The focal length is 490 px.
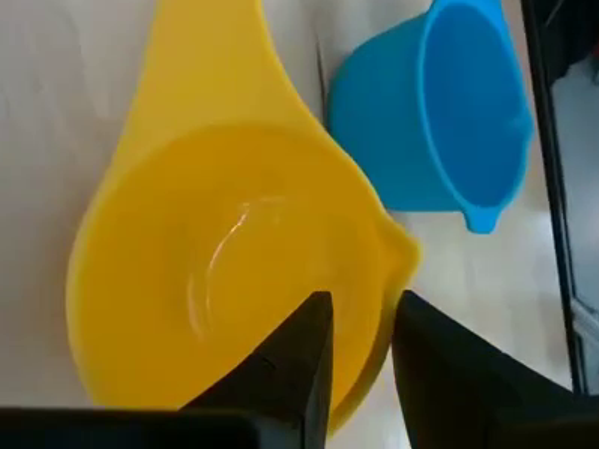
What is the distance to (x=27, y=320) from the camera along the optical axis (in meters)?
0.130

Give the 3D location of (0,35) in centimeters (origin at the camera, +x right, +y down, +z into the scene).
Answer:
(-7.9, -5.0, 13.0)

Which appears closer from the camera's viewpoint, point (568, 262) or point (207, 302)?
point (207, 302)

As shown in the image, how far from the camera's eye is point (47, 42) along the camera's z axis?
13.8 centimetres

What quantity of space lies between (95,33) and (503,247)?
0.863ft

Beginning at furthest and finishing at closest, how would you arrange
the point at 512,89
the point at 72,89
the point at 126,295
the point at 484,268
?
the point at 484,268 → the point at 512,89 → the point at 72,89 → the point at 126,295

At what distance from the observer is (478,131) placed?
0.709 feet

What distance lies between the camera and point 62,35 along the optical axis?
14.1 cm

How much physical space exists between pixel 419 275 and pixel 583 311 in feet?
0.714

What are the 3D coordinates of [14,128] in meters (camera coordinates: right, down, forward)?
(-0.076, -0.026, 0.131)

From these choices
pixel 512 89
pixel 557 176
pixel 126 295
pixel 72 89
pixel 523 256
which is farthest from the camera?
pixel 557 176

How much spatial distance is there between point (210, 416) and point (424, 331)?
5.5 centimetres

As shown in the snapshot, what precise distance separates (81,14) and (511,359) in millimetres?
146

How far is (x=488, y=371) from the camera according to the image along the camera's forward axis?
2.64 inches

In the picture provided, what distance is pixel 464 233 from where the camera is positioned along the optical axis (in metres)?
0.278

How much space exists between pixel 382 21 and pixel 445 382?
0.688ft

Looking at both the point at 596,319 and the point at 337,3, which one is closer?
the point at 337,3

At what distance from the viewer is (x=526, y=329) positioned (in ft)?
1.060

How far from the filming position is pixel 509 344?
305mm

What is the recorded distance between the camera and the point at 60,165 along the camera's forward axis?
5.44 inches

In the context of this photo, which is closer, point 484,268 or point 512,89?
point 512,89

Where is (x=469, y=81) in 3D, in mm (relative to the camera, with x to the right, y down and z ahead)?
(76, -64, 214)

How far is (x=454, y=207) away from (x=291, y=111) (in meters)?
0.095
